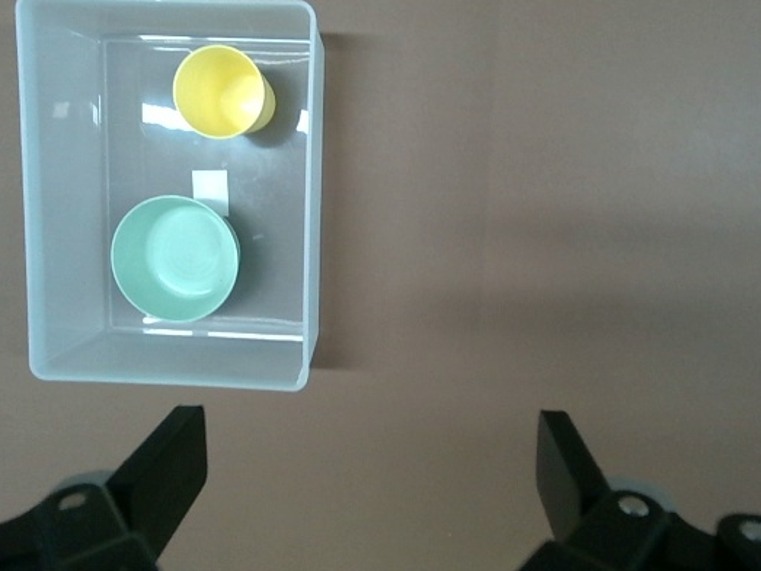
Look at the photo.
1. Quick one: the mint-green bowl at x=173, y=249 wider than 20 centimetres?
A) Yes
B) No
B)
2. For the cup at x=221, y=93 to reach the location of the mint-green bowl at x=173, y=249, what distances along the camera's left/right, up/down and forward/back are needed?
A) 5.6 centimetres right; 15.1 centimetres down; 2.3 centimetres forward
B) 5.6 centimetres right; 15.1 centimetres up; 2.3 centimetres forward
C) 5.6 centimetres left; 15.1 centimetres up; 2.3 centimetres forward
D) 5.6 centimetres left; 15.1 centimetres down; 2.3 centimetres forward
D)
